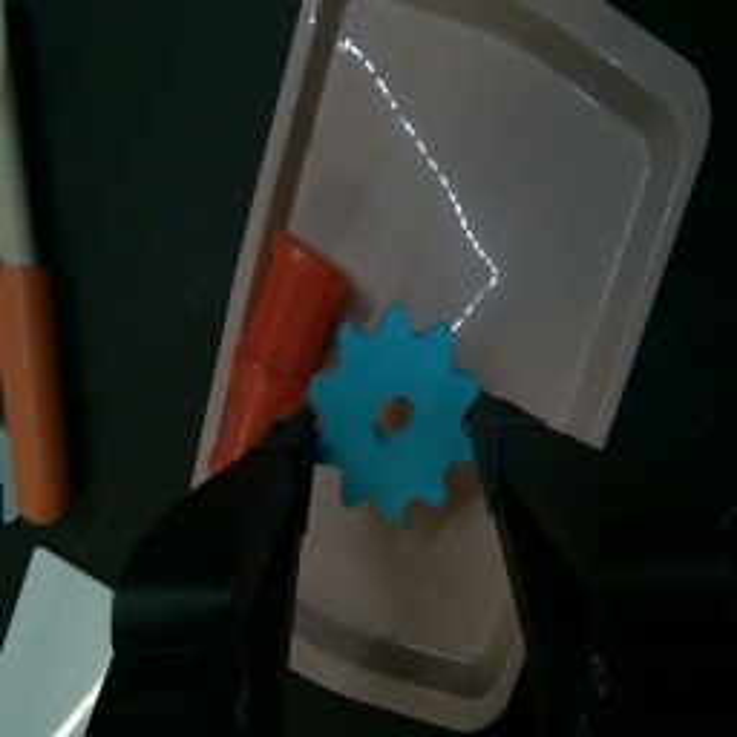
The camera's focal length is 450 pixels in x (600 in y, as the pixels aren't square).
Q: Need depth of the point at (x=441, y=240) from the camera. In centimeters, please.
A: About 17.7 cm from the camera.
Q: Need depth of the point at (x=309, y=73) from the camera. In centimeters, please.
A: About 16.4 cm from the camera.
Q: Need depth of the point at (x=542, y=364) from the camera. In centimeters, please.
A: About 18.1 cm from the camera.
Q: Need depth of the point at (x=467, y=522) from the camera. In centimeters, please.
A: About 19.0 cm from the camera.
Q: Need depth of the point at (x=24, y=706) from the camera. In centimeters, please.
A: About 20.4 cm from the camera.
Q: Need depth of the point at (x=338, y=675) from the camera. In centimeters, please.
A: About 19.1 cm from the camera.
